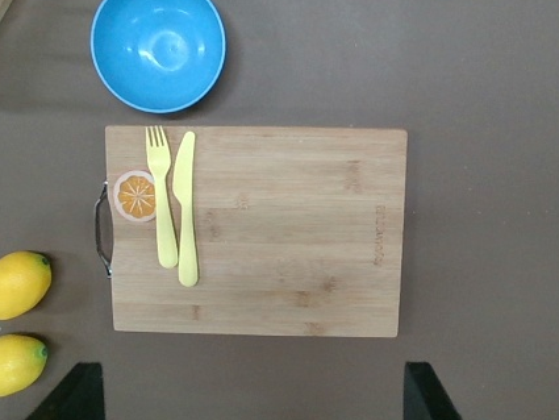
Please say if the orange located at <134, 187> is on the left or right of the tool. Reply in plain English.

Left for the orange located at <134, 187>.

how far is the wooden cutting board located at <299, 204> away from the gripper tips
In millimetres, please. Reply in plain English.

Around 400 millimeters, I'd say.

In the eye-in-hand camera, how far vertically is the orange located at <134, 187> from the gripper's approach line in millimetres? Reply in plain English.

That's 20 millimeters up, gripper frame.

Along the gripper's pointing direction, would the orange located at <134, 187> lie beyond a 300 millimeters advance? Reply YES or NO.

YES

